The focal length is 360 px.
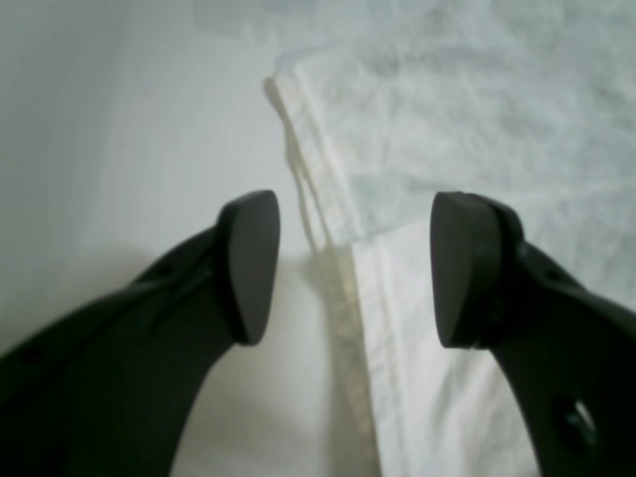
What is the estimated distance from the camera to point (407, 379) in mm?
186

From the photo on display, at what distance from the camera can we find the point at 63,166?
0.279 metres

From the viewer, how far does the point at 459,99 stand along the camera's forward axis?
7.88 inches

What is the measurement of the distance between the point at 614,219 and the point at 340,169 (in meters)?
0.148

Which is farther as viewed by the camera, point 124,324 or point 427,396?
point 427,396

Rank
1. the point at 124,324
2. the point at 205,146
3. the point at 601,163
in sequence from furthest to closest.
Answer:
1. the point at 205,146
2. the point at 601,163
3. the point at 124,324

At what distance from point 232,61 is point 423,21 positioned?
0.127 metres

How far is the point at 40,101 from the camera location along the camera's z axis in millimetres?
297

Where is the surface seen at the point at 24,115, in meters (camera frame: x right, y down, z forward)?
(-0.222, -0.094, 0.300)

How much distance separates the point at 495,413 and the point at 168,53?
1.008 ft

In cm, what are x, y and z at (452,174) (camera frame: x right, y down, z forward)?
(7.6, -3.6, 19.5)

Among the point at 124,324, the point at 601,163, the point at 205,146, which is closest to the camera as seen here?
the point at 124,324

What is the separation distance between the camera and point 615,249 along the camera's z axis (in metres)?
0.162

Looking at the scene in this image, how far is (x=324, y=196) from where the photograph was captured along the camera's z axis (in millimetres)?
217

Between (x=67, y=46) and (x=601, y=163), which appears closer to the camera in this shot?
(x=601, y=163)

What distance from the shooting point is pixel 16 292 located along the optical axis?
0.272m

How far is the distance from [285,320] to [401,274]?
0.236ft

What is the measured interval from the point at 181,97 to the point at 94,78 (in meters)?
0.078

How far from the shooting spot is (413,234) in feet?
0.647

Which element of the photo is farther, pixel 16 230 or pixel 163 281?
pixel 16 230

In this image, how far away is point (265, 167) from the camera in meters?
0.231

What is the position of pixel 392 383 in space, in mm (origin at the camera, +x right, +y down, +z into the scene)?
(40, 78, 188)
